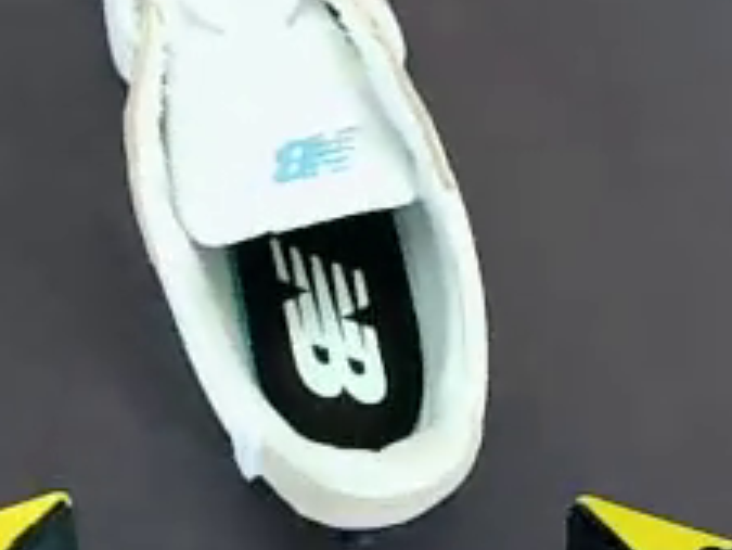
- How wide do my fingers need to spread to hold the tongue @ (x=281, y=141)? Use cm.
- 5.7cm
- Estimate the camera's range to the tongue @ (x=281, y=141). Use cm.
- 17.9cm or so.
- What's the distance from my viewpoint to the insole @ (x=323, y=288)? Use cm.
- 23.1cm from the camera.
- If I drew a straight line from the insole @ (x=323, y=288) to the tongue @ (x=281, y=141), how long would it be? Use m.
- They're about 0.067m apart.
